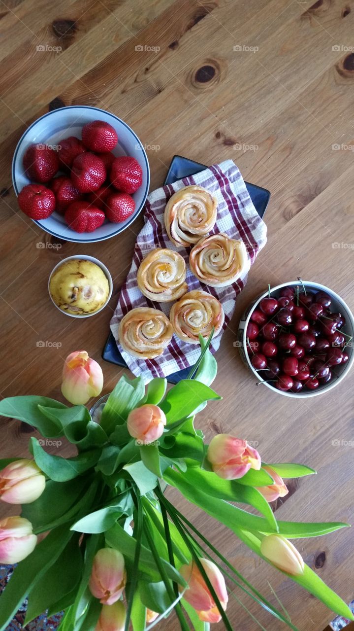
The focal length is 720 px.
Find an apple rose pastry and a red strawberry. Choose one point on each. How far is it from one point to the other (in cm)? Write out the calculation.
Apple rose pastry: pixel (189, 215), depth ≈ 85.3 cm
Red strawberry: pixel (83, 217), depth ≈ 81.0 cm
Difference across the image ≈ 12.1 cm
Depth difference = 85.3 - 81.0 = 4.3 cm
Total distance = √(difference across the image² + depth difference²) = √(12.1² + 4.3²) = 12.8 cm
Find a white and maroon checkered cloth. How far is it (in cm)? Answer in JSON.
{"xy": [155, 235], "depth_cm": 87.0}
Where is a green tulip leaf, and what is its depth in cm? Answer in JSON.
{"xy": [63, 464], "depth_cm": 59.9}
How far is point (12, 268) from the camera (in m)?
0.855
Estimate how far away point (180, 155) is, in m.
0.882
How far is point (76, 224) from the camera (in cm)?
81.5
